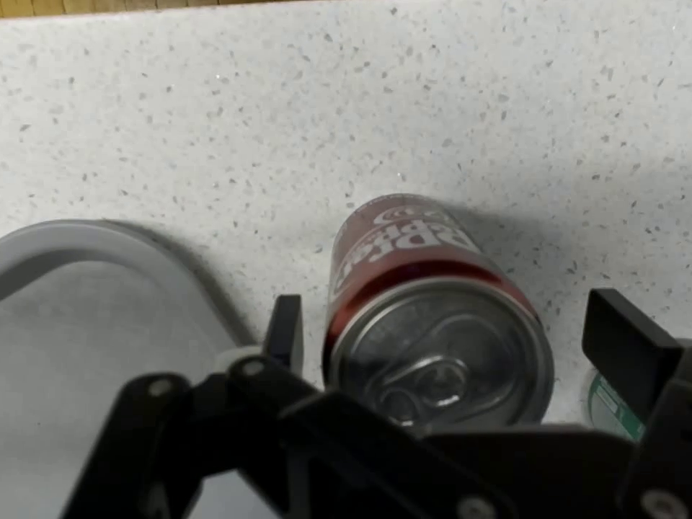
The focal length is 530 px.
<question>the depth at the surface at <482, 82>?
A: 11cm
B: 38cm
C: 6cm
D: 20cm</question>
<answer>D</answer>
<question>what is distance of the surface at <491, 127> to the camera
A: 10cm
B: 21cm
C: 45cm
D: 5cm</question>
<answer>B</answer>
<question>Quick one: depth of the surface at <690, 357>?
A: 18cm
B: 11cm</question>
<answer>B</answer>
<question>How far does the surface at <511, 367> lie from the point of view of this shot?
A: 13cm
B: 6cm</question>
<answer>A</answer>
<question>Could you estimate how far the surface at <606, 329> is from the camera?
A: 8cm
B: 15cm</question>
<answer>B</answer>
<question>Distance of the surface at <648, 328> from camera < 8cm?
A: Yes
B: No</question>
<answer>B</answer>
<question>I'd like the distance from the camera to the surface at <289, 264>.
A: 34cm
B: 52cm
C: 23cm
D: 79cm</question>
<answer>C</answer>
